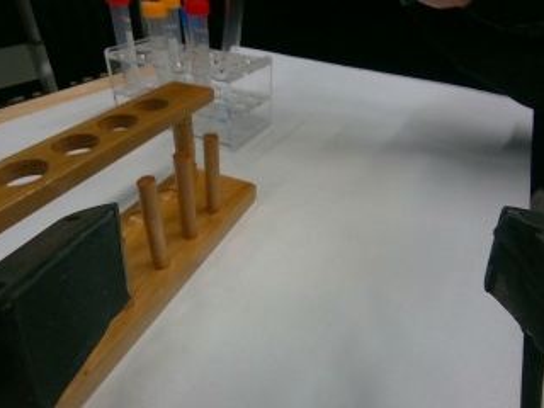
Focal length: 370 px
estimated 3D distance, the surface at x=16, y=29 to the surface at x=73, y=34 = 13.1 inches
the surface at x=468, y=381 camera range = 7.0 inches
real distance the surface at x=187, y=56 to the surface at x=158, y=34 = 1.4 inches
measured depth of the surface at x=158, y=34 = 13.4 inches
range to the surface at x=16, y=29 = 71.1 inches
the surface at x=313, y=345/the surface at x=187, y=56 farther from lens = the surface at x=187, y=56
sensor-to-surface at x=73, y=34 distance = 82.3 inches
depth reading for the surface at x=267, y=211 = 11.2 inches
